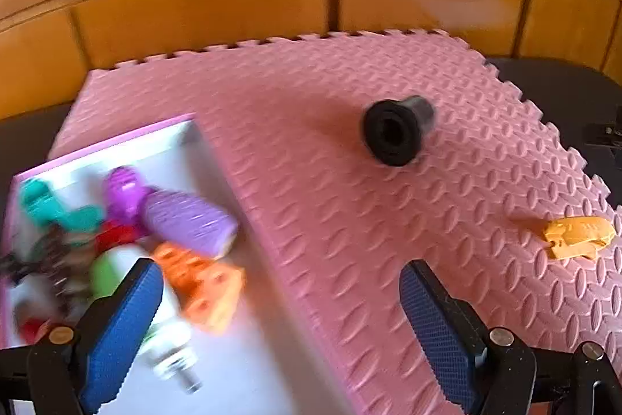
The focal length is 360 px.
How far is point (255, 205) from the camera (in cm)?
27.5
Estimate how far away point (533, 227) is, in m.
0.238
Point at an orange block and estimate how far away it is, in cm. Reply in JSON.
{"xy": [205, 290], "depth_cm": 19.5}
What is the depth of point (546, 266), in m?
0.210
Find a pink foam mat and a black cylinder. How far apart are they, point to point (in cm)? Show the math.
Pink foam mat: at (341, 212), depth ≈ 26.7 cm
Black cylinder: at (395, 132), depth ≈ 28.6 cm
Gap in the image plane ≈ 8.2 cm
Depth gap = 28.6 - 26.7 = 1.9 cm
Total distance = √(gap in the image plane² + depth gap²) = √(8.2² + 1.9²) = 8.4 cm
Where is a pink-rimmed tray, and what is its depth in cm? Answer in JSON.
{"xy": [245, 396], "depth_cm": 16.6}
